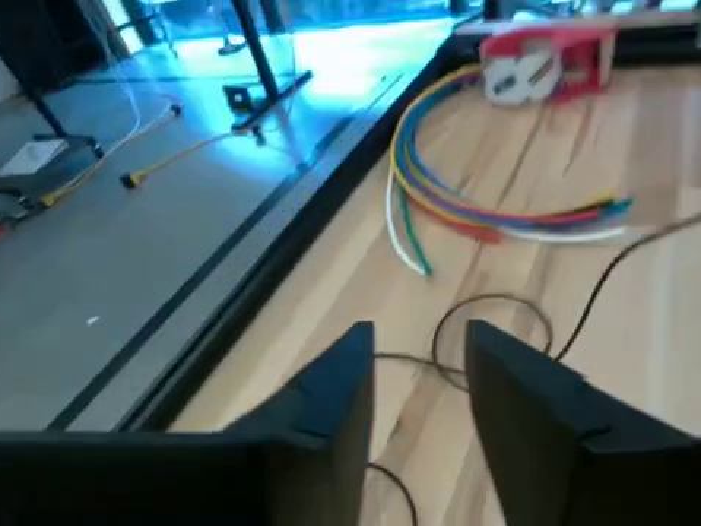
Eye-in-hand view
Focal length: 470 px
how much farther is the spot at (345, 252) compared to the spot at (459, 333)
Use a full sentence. The spot at (345, 252) is farther from the camera than the spot at (459, 333) by 0.09 meters.
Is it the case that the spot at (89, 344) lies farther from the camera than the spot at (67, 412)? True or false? True
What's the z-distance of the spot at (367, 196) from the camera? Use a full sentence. The camera sees the spot at (367, 196) at a depth of 0.45 meters.
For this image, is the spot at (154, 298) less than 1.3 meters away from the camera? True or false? False
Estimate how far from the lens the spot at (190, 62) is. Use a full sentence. The spot at (190, 62) is at a depth of 4.03 meters.
